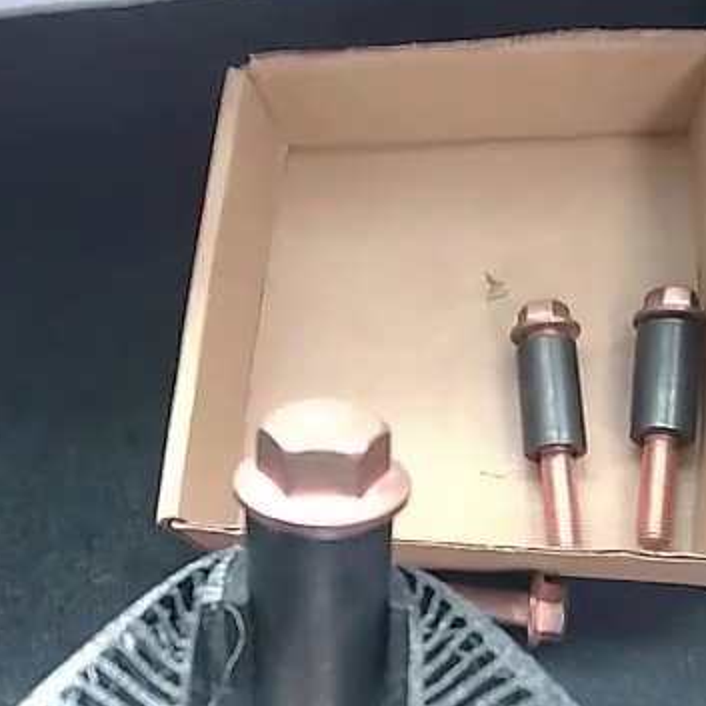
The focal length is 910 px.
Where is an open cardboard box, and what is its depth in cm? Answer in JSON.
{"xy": [479, 185], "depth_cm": 29.7}
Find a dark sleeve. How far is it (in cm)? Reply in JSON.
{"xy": [319, 585], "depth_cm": 11.2}
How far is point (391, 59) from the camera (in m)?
0.27
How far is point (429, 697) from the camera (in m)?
0.10
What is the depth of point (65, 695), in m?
0.10
